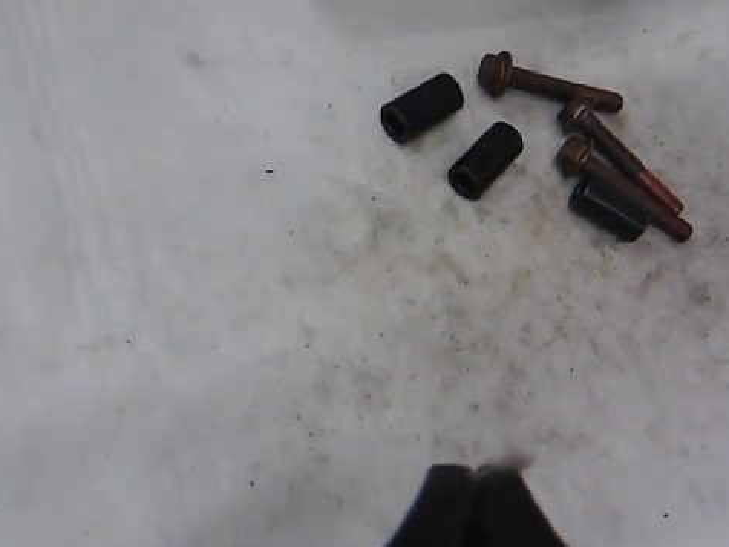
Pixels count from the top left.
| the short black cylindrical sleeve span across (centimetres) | 2 |
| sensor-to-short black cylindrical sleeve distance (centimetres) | 32 |
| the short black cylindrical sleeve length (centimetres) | 4 |
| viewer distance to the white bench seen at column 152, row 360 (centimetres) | 26 |
